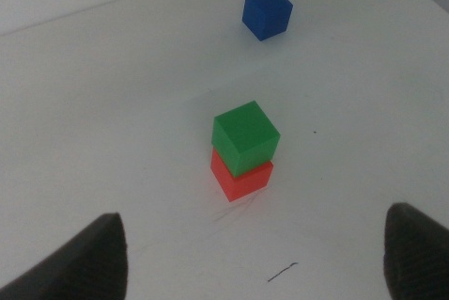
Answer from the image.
[request] With scissors working down from the picture's top, which of the blue cube @ (267,9) or the green cube @ (246,135) do they reach first?
[reply] the blue cube
[request] If a scanner read this picture from top to bottom, which of the green cube @ (246,135) or the blue cube @ (267,9) would get scanned last?
[reply] the green cube
